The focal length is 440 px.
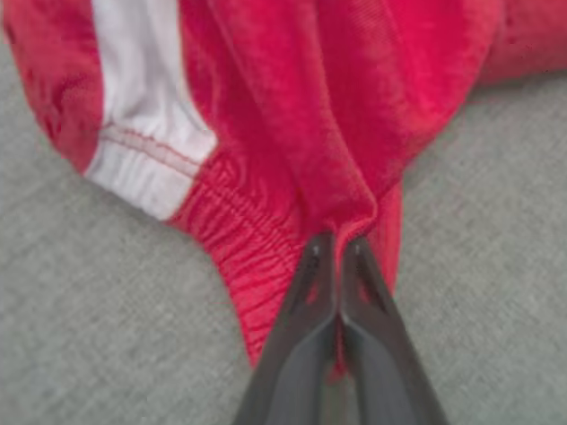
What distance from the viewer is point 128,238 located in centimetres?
12.1

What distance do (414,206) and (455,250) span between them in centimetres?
1.8

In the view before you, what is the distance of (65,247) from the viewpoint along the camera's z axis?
122mm

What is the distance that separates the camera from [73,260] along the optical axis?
0.12 meters

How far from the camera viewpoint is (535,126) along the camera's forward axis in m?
0.14

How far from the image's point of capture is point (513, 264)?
0.395 ft

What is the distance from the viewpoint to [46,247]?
0.401 feet

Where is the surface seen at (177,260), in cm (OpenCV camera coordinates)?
(-2.7, 1.2, 11.8)

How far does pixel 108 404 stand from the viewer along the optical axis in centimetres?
10.6

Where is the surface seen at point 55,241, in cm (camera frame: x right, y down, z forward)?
(-5.9, 0.8, 12.3)

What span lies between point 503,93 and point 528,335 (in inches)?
3.20

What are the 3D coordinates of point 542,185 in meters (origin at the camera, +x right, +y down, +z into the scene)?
(0.083, -0.009, 0.130)

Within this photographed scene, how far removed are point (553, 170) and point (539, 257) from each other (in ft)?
0.10

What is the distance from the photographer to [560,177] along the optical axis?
131 mm

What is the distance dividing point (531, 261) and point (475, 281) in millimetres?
19

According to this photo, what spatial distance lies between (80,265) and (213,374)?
45 mm

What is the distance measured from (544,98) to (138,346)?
0.15 m

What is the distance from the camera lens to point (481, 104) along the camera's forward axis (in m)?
0.14
